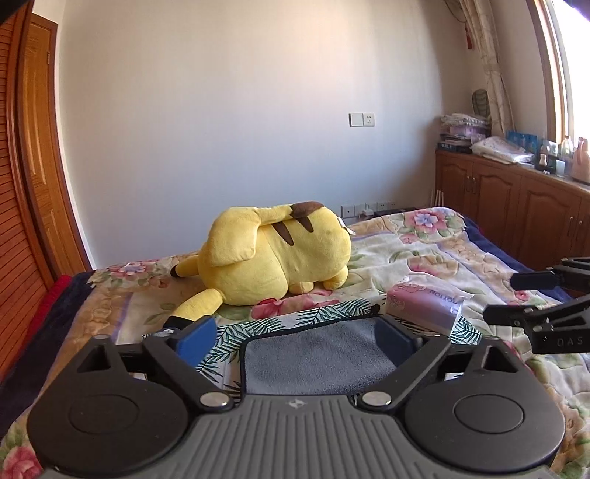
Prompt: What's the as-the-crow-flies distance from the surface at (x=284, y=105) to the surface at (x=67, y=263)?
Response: It comes to 1.57 m.

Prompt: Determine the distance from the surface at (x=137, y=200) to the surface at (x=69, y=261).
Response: About 0.58 m, straight-line.

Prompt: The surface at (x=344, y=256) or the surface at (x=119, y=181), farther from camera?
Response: Farther: the surface at (x=119, y=181)

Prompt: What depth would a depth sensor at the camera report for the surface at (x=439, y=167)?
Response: I'd say 1.66 m.

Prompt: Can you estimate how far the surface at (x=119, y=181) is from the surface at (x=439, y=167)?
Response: ~2.07 m

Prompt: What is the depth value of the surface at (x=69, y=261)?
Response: It's 1.21 m away.

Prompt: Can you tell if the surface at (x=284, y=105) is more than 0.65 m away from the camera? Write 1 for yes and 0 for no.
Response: 1

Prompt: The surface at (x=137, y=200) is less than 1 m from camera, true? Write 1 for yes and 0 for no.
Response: 0

